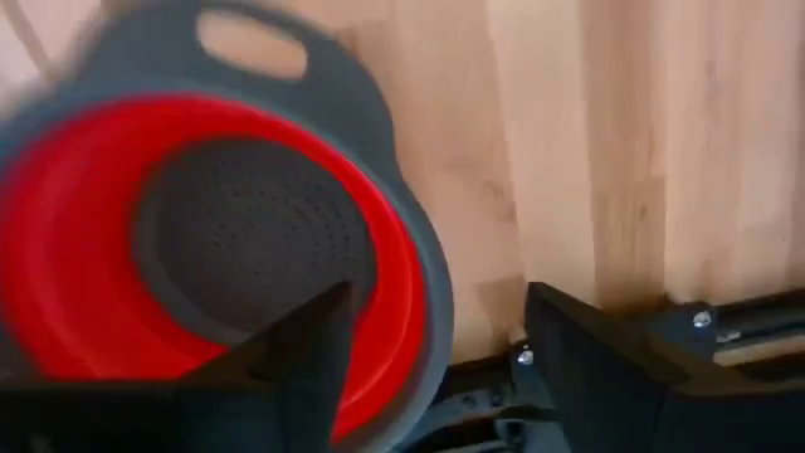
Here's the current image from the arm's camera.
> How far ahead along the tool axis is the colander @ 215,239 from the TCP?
In the pointing direction, the distance still to close between the jaws and the colander @ 215,239 is 10 centimeters.
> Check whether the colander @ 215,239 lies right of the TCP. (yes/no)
no
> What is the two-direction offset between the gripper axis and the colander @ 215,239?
To center the colander @ 215,239 on the tool axis, the gripper moves 11 centimeters left and 2 centimeters down.
